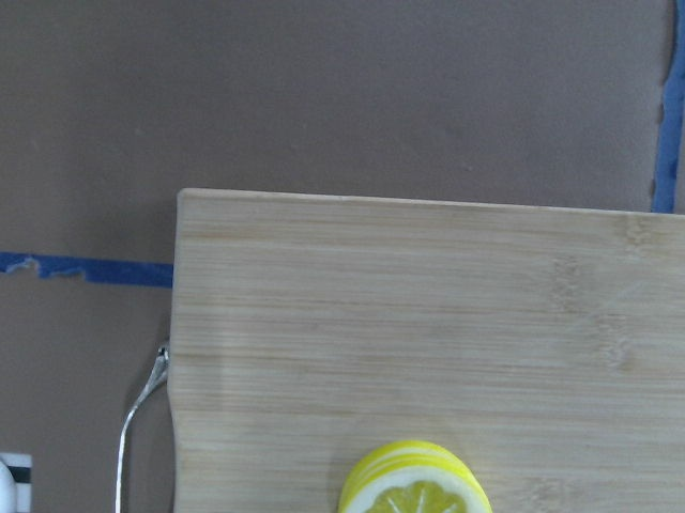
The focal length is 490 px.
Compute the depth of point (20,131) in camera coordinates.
Around 206 millimetres.
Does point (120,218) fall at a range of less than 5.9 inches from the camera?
No.
